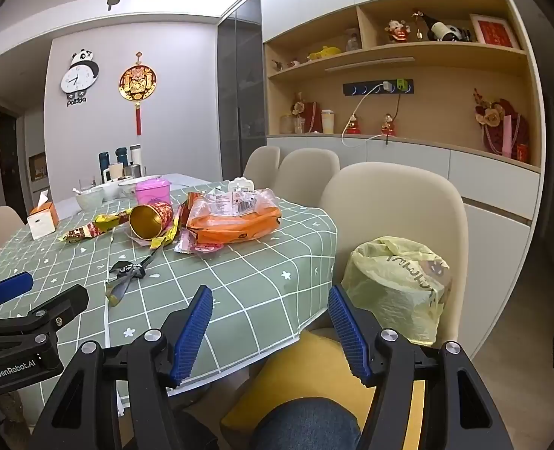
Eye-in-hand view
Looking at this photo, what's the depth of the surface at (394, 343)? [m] Approximately 0.068 m.
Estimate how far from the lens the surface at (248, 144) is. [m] Approximately 1.895 m.
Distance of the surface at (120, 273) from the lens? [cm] Approximately 25.7 cm.
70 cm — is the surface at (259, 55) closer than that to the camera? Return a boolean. False
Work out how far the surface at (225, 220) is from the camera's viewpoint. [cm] Approximately 36.0 cm.
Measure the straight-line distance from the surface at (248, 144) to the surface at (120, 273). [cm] Approximately 180.1 cm.
